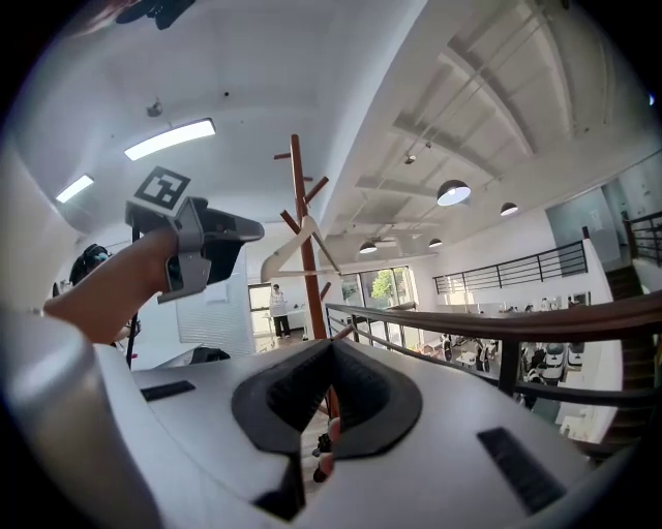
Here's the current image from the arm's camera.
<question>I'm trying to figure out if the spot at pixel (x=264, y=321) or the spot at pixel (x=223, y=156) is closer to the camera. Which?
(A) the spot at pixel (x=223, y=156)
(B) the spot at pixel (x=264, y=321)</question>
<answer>A</answer>
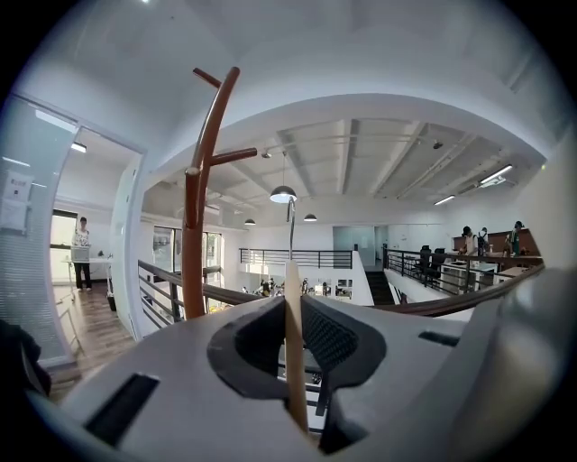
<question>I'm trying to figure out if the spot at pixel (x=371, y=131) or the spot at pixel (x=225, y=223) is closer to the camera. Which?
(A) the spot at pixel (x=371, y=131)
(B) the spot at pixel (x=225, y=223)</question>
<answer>A</answer>
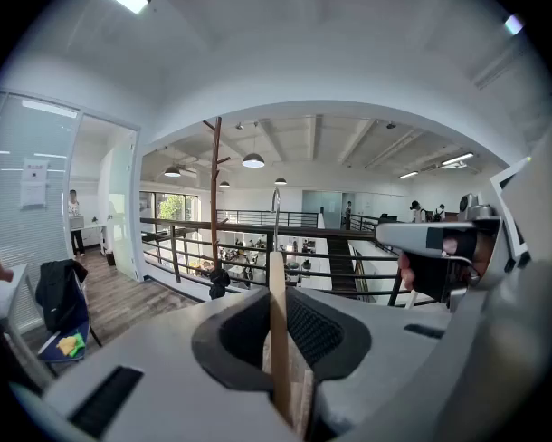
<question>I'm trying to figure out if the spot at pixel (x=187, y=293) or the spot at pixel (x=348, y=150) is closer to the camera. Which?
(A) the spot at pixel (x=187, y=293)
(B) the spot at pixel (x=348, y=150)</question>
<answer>A</answer>
